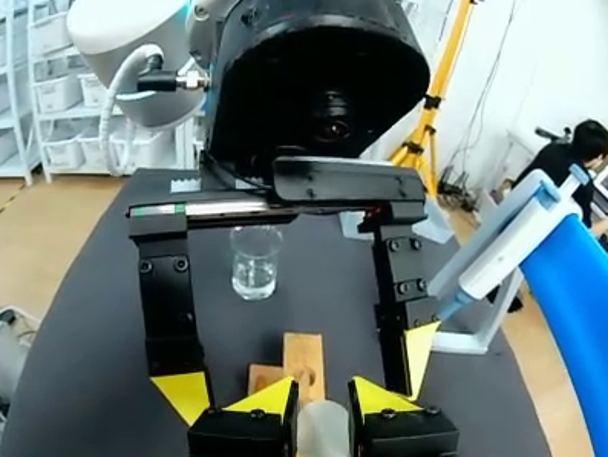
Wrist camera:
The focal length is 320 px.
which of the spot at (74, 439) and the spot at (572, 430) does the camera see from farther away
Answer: The spot at (572, 430) is further.
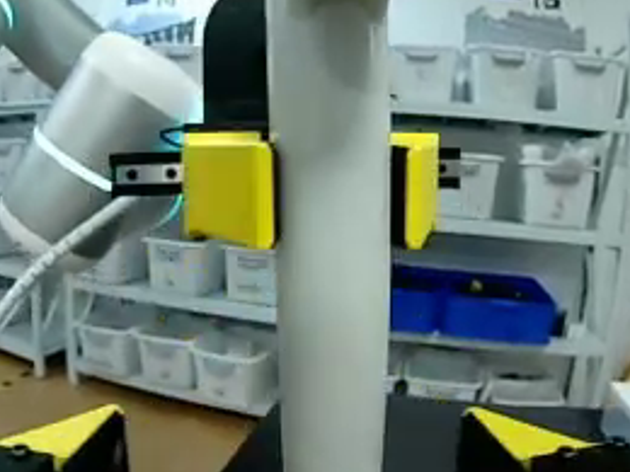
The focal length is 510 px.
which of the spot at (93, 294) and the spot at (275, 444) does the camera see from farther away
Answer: The spot at (93, 294) is further.
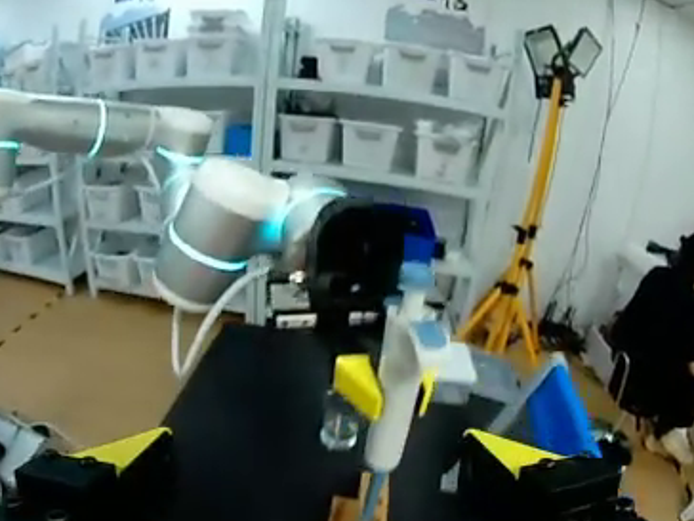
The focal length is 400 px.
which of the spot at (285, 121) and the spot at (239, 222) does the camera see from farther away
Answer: The spot at (285, 121) is further.
